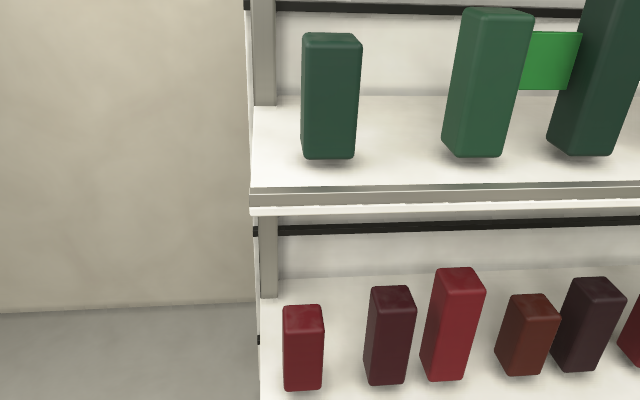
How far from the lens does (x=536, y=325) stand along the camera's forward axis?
1.18m

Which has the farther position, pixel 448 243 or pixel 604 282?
pixel 448 243

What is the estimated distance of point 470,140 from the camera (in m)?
0.89

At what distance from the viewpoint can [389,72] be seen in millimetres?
1341

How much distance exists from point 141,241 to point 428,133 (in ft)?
5.16

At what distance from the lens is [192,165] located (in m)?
2.01

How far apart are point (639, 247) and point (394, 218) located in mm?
1000

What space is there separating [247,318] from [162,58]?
127.9cm

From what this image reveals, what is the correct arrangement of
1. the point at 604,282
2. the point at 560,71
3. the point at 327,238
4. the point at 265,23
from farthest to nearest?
the point at 327,238 > the point at 604,282 > the point at 265,23 > the point at 560,71

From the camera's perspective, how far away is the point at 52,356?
2070 millimetres

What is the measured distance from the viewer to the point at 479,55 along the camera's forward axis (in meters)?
0.81

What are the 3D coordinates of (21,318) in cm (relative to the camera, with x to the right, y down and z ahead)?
(-145.4, 57.7, 226.2)

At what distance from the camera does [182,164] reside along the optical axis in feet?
6.57

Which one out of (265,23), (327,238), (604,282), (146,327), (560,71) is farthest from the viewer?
(146,327)

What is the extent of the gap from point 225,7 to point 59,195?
42.65 inches

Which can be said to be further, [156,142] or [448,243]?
[156,142]

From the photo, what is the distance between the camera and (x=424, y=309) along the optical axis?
5.004 ft

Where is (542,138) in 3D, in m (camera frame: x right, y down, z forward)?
(0.522, -0.144, 1.089)

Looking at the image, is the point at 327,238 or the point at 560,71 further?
the point at 327,238

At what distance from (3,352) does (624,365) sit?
2424mm

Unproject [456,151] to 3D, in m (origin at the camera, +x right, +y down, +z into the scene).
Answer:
(0.267, -0.095, 0.909)

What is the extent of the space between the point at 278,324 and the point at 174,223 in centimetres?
92.8

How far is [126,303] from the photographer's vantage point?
7.680 feet
